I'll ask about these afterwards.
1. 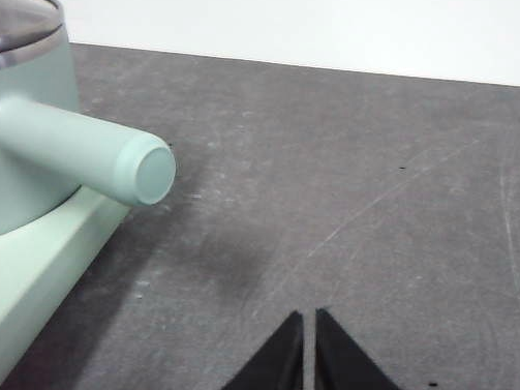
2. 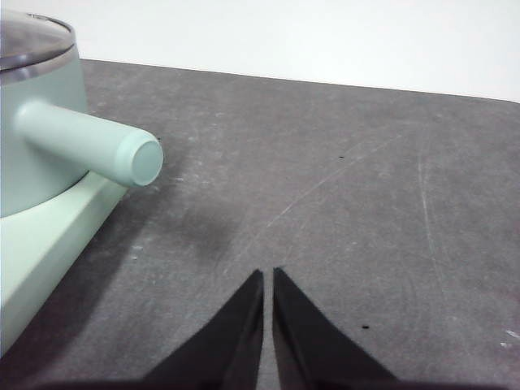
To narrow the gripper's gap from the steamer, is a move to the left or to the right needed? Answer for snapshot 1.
left
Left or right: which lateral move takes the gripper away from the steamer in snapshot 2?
right
